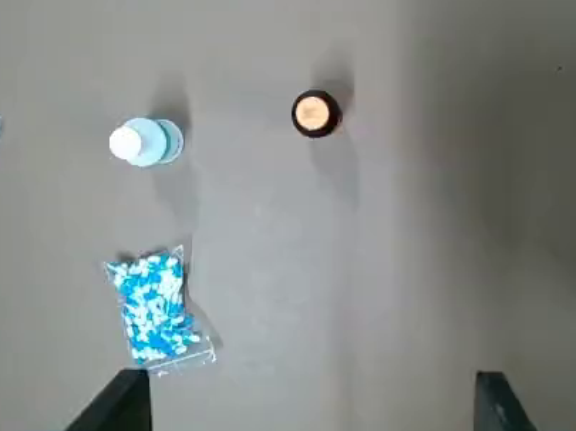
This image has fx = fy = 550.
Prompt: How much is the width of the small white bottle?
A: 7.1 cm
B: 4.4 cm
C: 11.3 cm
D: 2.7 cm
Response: B

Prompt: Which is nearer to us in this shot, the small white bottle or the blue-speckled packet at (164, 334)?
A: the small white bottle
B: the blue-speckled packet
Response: A

